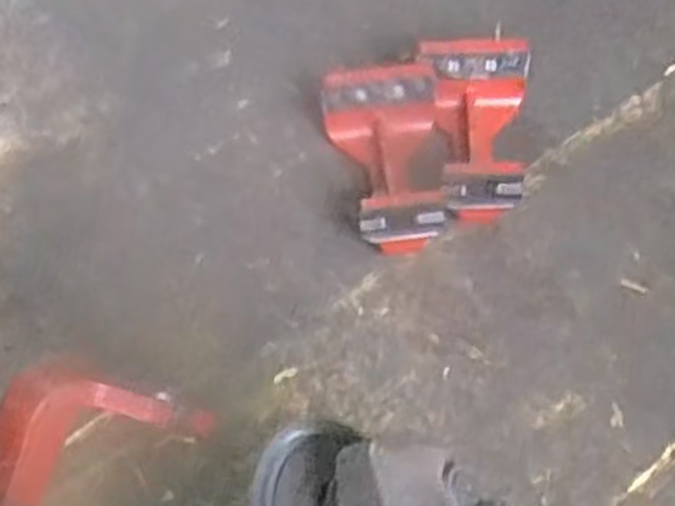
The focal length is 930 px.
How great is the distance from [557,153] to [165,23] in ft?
1.49

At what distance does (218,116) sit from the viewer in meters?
0.94

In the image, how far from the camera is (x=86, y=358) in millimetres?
790

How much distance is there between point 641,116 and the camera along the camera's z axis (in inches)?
36.23

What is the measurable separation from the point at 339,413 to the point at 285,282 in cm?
13.5

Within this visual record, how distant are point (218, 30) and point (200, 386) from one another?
1.435 feet

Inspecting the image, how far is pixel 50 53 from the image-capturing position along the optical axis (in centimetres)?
100.7

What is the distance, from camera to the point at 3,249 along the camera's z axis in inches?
34.13

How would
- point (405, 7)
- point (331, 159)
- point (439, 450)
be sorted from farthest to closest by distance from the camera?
point (405, 7) → point (331, 159) → point (439, 450)

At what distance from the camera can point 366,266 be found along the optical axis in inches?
32.48

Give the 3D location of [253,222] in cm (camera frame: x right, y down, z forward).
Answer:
(-7.8, -2.9, 86.3)

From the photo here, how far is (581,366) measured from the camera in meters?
0.76

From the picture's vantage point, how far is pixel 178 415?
0.76 meters

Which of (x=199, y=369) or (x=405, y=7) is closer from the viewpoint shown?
(x=199, y=369)

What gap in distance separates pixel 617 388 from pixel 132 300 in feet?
1.39

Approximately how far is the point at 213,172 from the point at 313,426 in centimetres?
28.9

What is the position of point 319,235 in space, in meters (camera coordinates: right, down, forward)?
(-0.016, -0.016, 0.846)

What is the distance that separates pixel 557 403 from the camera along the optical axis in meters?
0.75

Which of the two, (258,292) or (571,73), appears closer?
(258,292)

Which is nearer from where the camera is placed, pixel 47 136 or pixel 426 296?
pixel 426 296

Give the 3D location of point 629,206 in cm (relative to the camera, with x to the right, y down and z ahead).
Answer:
(27.2, -4.3, 86.1)

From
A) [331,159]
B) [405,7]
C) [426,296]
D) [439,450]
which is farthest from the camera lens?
[405,7]

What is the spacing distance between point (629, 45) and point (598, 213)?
0.750ft
